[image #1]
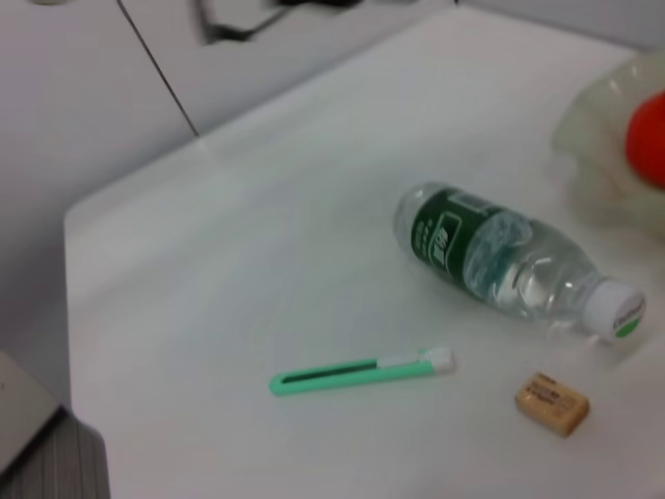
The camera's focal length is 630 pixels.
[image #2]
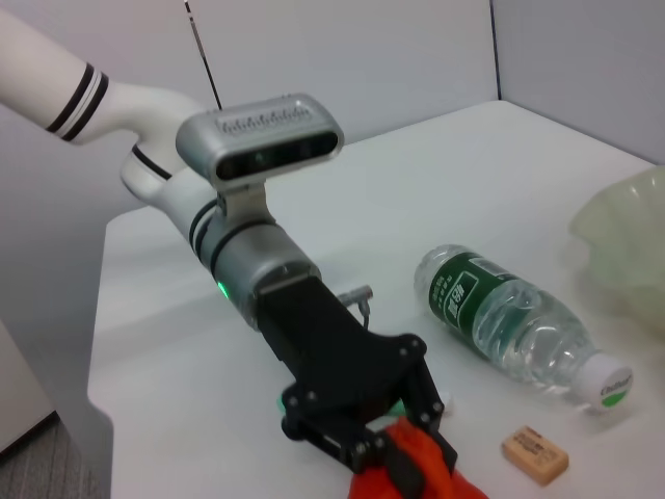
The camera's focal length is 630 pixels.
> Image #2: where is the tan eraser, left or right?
right
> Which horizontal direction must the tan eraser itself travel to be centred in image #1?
left
